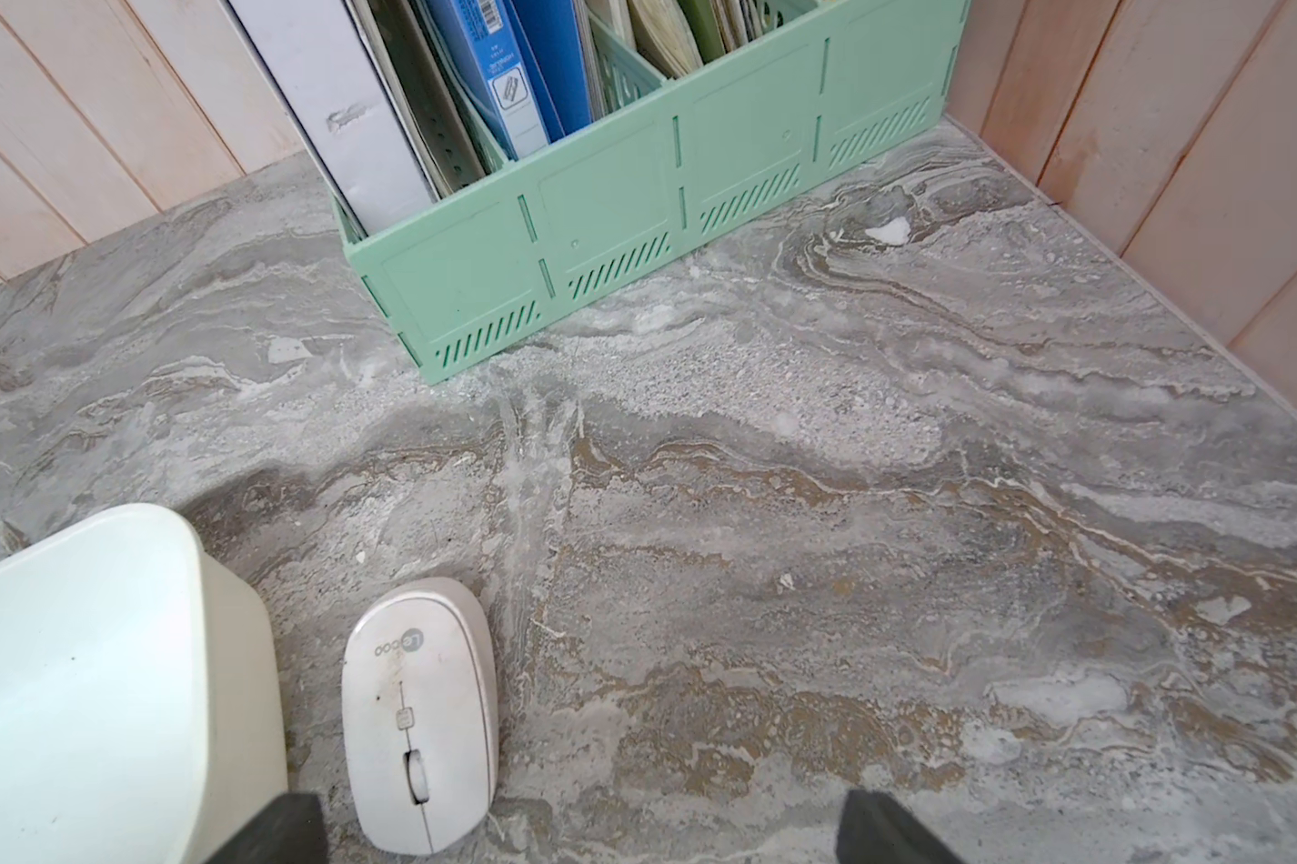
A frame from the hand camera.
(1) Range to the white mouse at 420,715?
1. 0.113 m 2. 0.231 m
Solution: 2
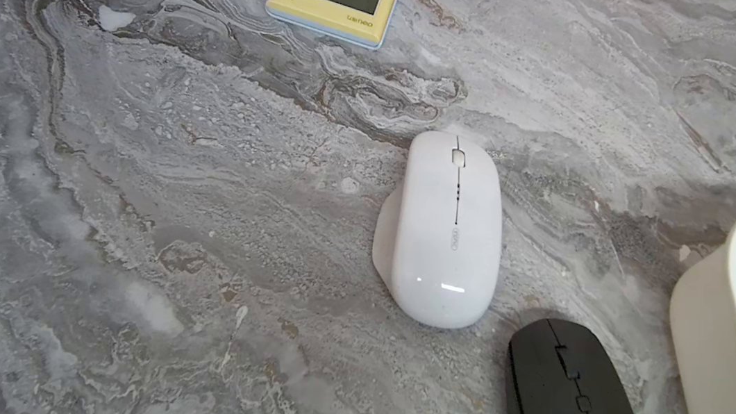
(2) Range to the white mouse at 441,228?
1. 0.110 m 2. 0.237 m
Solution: 2
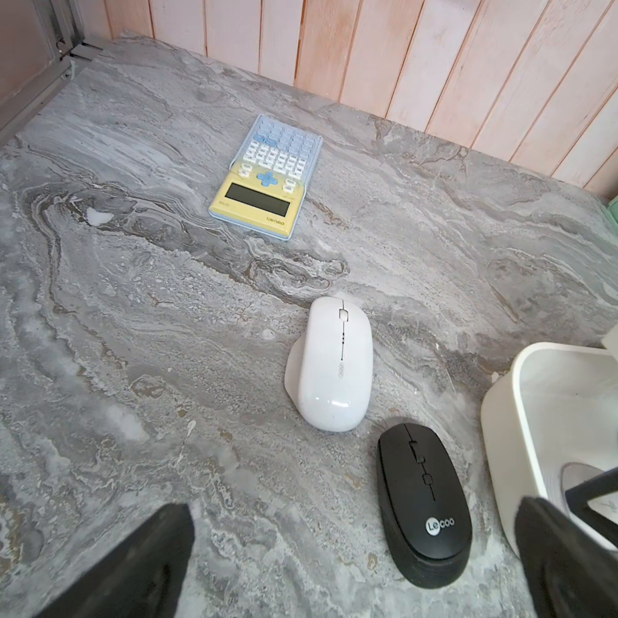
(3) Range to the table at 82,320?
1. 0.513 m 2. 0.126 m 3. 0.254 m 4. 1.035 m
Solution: 3
